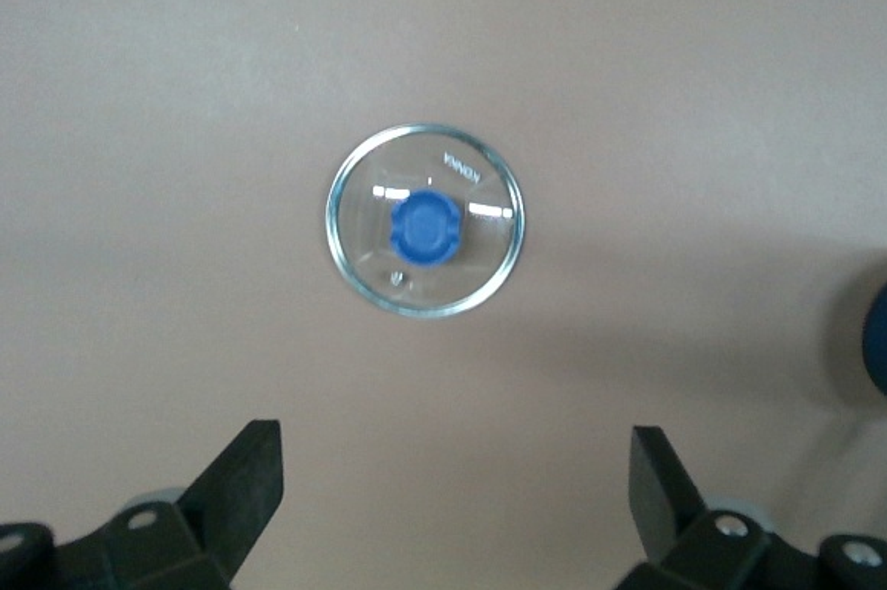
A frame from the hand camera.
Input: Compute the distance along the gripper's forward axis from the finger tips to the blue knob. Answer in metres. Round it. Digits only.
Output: 0.31
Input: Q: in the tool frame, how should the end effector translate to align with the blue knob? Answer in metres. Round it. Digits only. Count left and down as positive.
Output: (0.04, -0.05)
